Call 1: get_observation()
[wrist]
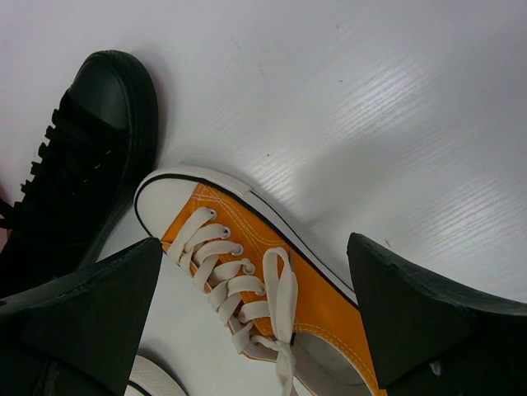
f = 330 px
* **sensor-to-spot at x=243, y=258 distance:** 0.234 metres
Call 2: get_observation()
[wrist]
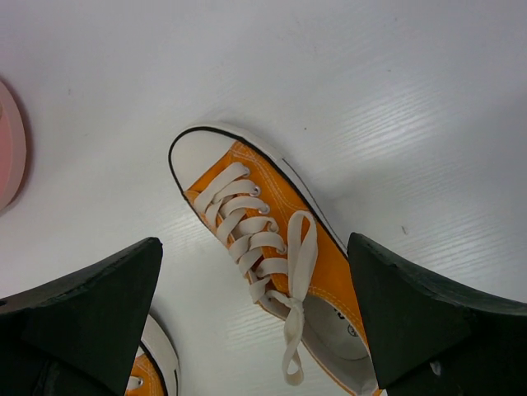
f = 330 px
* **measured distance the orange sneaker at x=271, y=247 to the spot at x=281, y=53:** 0.165 metres
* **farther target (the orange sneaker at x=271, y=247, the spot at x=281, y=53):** the spot at x=281, y=53
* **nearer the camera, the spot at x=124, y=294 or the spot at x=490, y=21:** the spot at x=124, y=294
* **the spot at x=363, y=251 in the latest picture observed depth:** 0.126 metres
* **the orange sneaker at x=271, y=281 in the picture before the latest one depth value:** 0.224 metres
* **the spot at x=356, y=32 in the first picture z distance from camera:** 0.231 metres
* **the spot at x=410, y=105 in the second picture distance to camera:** 0.251 metres
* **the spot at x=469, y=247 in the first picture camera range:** 0.233 metres
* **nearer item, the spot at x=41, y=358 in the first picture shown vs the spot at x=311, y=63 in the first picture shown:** the spot at x=41, y=358 in the first picture shown
